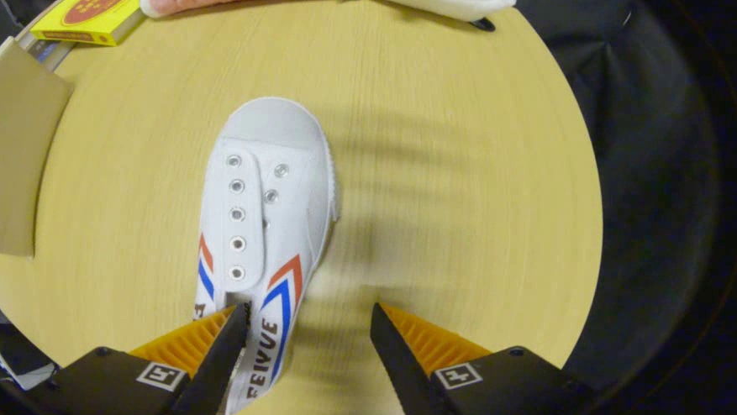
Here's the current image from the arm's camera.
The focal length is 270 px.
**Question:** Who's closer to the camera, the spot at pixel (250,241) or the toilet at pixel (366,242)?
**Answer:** toilet not visible

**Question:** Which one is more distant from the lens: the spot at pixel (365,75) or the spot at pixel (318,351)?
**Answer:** the spot at pixel (365,75)

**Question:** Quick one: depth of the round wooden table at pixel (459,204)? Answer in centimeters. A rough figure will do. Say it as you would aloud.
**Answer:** twenty-one centimetres

